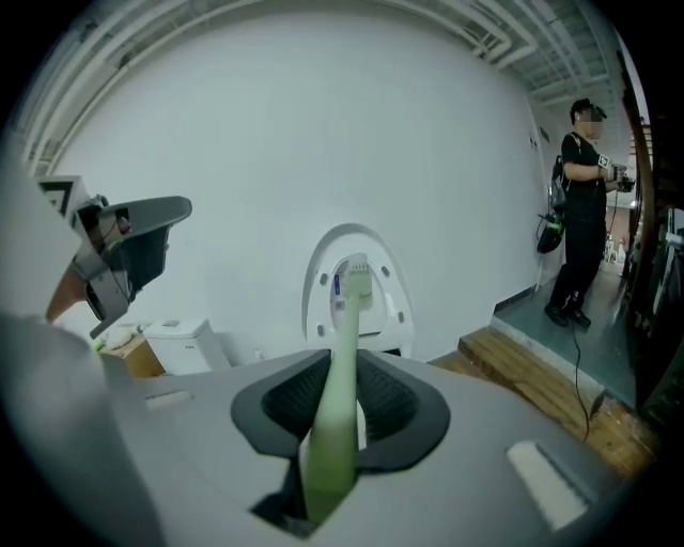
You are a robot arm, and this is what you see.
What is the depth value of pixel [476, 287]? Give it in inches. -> It's roughly 33.2in from the lens.
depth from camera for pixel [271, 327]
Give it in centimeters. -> About 68.3cm.
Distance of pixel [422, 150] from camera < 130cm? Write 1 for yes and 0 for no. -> 1
